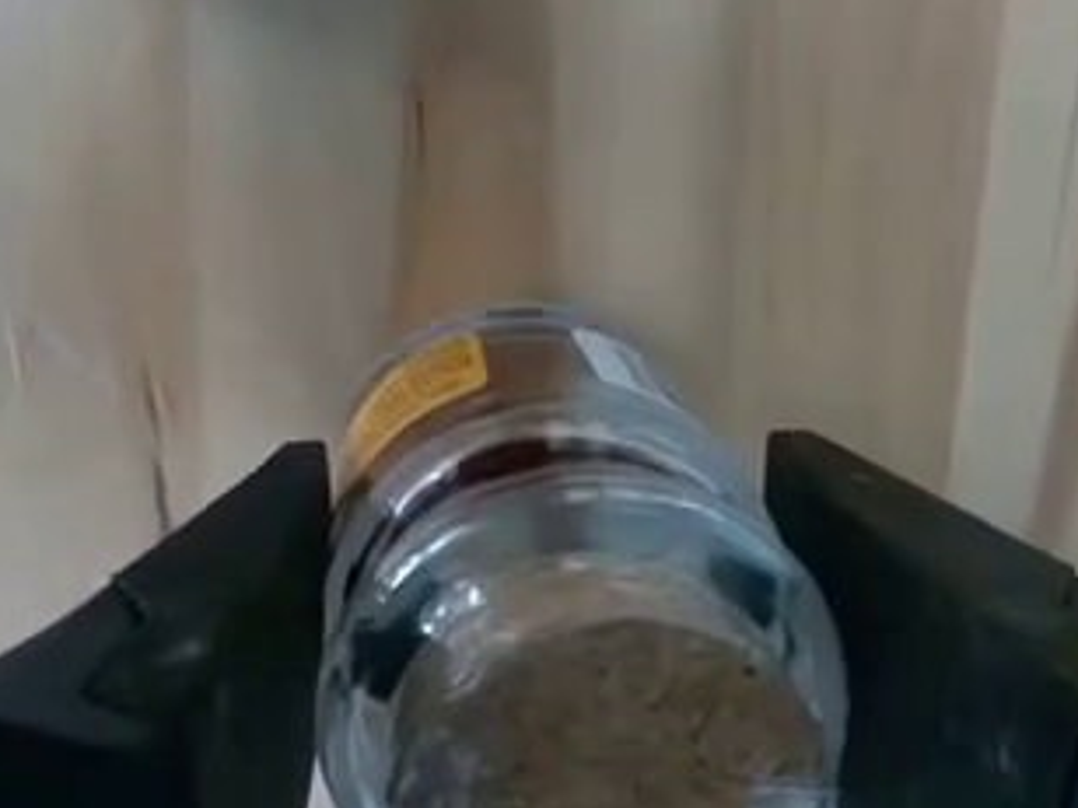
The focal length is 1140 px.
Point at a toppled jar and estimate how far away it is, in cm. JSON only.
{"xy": [582, 662], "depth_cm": 7.3}
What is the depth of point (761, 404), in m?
0.141
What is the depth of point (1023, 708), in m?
0.063
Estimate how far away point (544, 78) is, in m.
0.128
